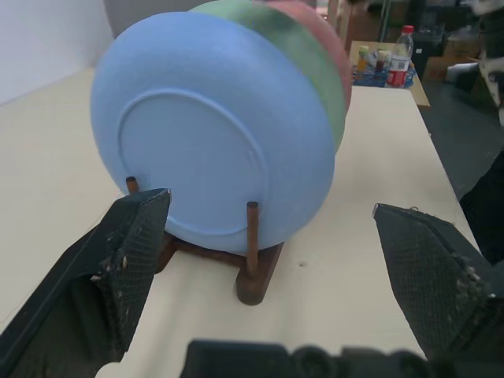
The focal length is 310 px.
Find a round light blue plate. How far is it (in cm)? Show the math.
Position in the image: (213, 135)
Edge pixels: (114, 42), (309, 219)
Size in the image = √((309 − 114)² + (219 − 42)²) = 263 px
Real size ≈ 15.5 cm
Depth = focal length × real size / size in the image = 310 × 15.5 / 263 = 18.3 cm
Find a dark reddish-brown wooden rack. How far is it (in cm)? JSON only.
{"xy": [256, 272], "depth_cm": 23.2}
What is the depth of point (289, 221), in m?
0.20
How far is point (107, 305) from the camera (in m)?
0.06
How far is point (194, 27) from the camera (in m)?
0.15
